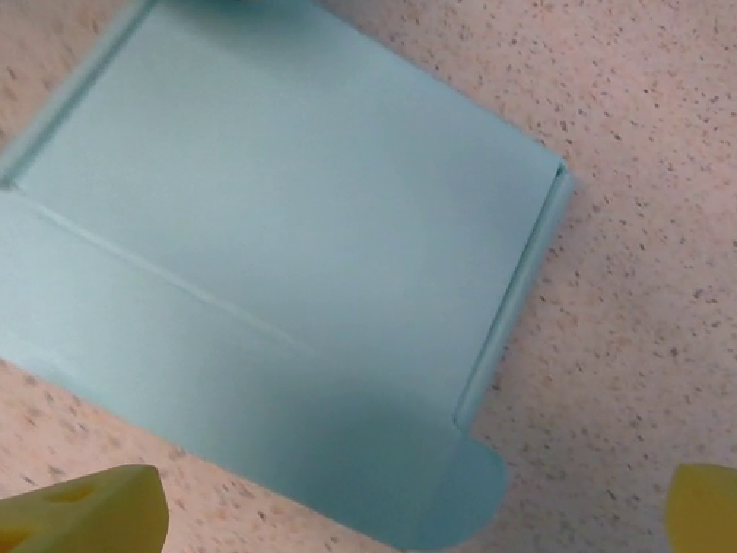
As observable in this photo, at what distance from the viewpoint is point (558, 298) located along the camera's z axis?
0.768 feet

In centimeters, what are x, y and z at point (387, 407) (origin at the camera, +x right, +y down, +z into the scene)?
(0.6, 3.9, 17.0)

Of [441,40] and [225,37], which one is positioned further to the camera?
[441,40]

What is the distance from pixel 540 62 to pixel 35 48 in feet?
0.666

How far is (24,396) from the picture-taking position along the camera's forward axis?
0.608ft

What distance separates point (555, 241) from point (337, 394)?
0.124 meters

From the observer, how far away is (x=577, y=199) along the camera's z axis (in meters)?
0.246

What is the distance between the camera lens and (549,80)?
25.6 cm

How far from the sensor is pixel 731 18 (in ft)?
0.957

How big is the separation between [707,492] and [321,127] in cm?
14.5

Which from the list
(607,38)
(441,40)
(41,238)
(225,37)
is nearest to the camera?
(41,238)

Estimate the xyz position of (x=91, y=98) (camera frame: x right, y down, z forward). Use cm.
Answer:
(-8.0, -5.1, 17.0)

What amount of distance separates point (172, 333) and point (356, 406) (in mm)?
56

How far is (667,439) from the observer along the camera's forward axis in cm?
23.2

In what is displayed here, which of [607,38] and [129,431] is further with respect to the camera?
[607,38]

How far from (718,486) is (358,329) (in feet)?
0.362

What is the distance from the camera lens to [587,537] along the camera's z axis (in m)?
0.216

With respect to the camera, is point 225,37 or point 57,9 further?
point 57,9

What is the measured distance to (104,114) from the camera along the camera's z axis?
170 millimetres

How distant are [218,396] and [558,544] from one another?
143 millimetres

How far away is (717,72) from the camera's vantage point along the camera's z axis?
0.281 metres

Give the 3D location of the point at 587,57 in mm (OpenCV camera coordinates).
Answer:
(104, -104, 264)

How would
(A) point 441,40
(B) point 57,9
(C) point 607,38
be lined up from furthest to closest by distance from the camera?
(C) point 607,38, (A) point 441,40, (B) point 57,9
